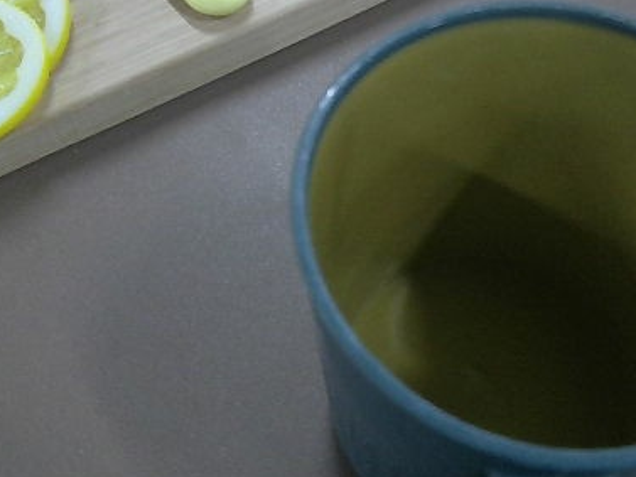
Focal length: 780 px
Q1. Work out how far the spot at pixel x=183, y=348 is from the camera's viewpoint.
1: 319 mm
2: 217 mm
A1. 2

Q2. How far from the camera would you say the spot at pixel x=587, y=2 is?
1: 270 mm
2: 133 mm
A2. 1

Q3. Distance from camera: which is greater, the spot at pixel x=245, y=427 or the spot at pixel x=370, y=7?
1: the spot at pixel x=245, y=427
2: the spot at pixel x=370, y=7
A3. 2

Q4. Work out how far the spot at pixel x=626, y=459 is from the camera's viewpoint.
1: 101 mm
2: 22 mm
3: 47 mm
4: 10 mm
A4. 1

